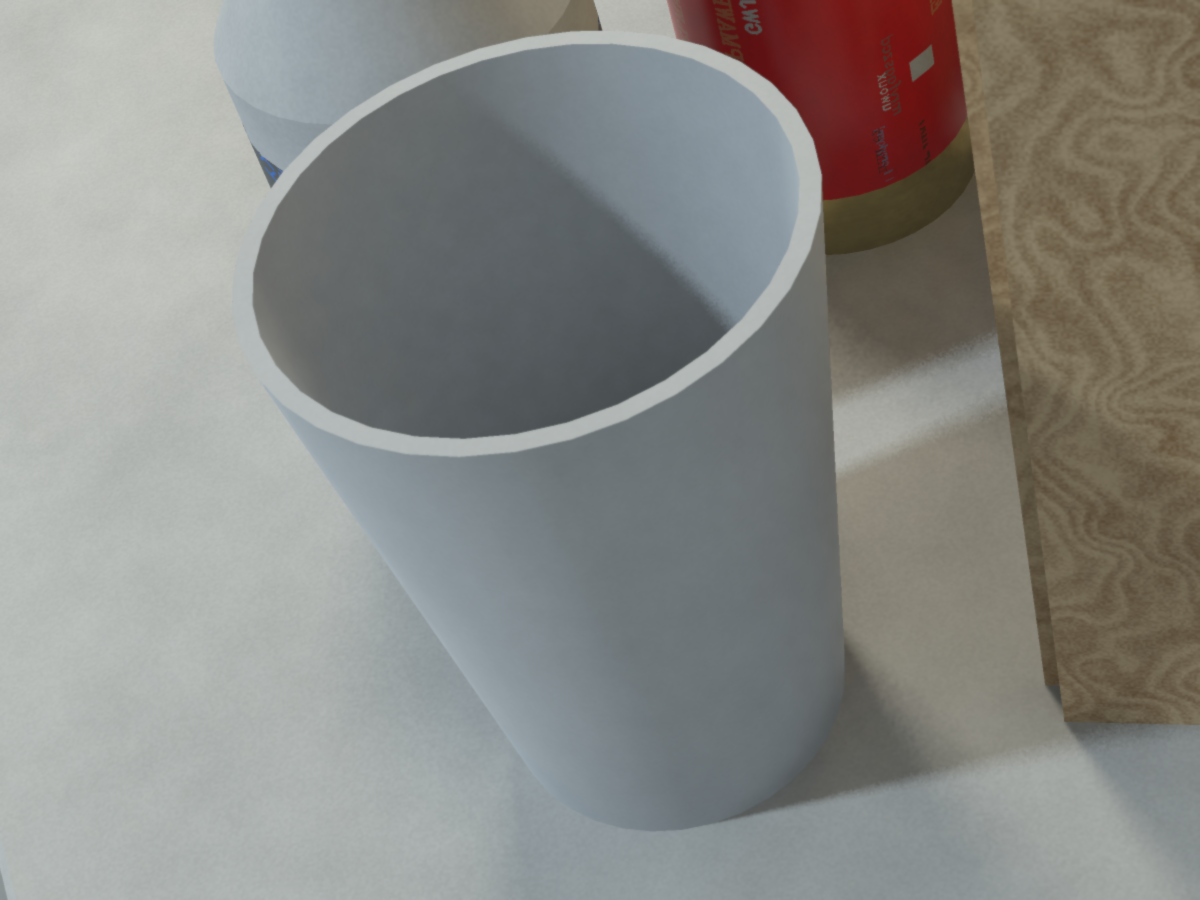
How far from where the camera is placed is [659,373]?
1.251ft

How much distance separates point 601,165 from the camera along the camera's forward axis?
1.162ft

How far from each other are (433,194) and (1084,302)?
4.18 inches

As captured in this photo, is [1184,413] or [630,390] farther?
[630,390]

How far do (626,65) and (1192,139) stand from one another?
9.5 centimetres

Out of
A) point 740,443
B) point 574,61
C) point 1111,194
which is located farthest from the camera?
point 574,61

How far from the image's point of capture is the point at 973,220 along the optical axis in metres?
0.455

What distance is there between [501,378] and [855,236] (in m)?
0.106

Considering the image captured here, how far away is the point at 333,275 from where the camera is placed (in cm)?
34.3

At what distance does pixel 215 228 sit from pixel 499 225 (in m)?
0.162

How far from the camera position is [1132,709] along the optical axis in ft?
1.205

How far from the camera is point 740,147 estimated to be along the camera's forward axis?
33.5 cm

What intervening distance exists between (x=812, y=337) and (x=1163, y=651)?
86 mm

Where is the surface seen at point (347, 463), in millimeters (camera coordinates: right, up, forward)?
(-34, -2, 303)

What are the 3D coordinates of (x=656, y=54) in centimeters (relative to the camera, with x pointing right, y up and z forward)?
(0.8, 5.8, 33.5)

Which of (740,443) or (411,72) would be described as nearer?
(740,443)

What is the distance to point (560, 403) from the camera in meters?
0.385

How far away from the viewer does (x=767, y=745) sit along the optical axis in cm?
36.4

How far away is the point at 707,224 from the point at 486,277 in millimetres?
38

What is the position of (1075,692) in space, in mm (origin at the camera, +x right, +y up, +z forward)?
(76, -39, 366)

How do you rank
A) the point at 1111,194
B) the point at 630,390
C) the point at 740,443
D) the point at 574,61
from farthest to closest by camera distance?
the point at 630,390
the point at 574,61
the point at 740,443
the point at 1111,194

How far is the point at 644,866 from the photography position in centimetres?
37.3

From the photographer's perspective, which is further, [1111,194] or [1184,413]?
[1184,413]
